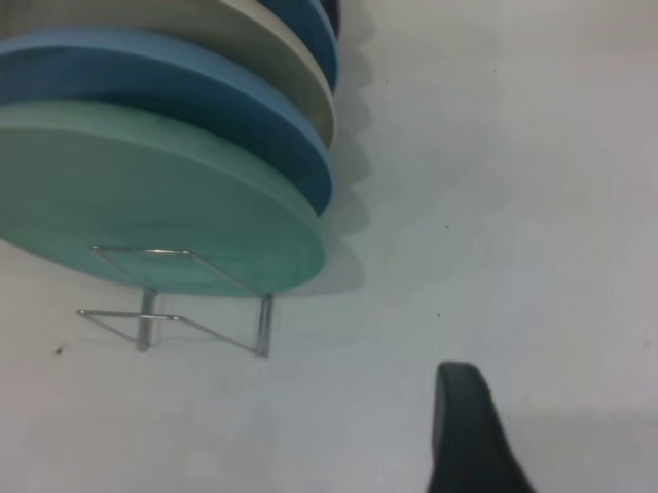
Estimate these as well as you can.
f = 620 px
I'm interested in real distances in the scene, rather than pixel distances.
The distance of the spot at x=197, y=310 from the spot at x=93, y=385 is about 0.085 m.
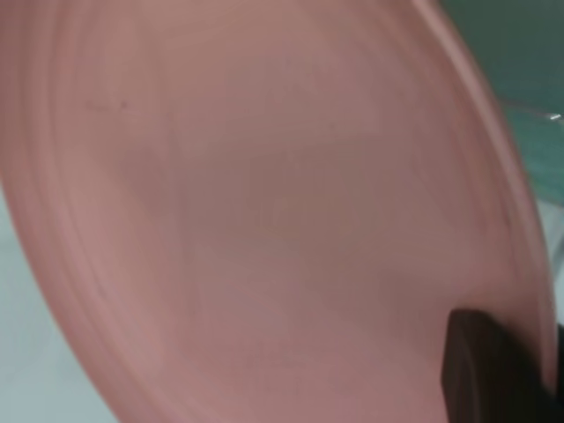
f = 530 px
The distance of the spot at x=20, y=394 from the spot at x=556, y=208 is about 0.341 m.
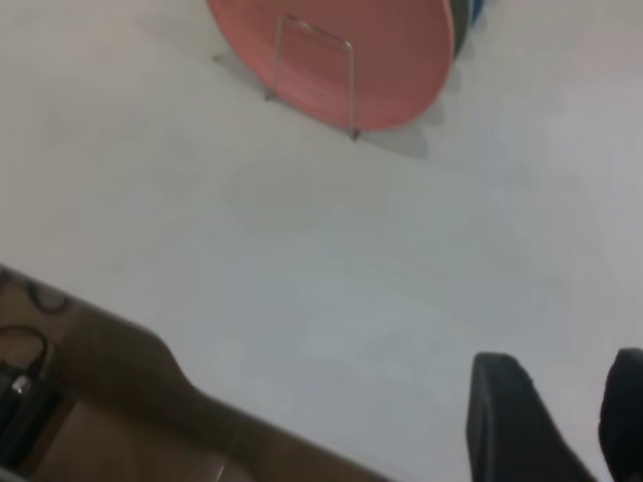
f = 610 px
The distance of the spot at x=558, y=446 from the spot at x=181, y=441 is about 1.324 m.
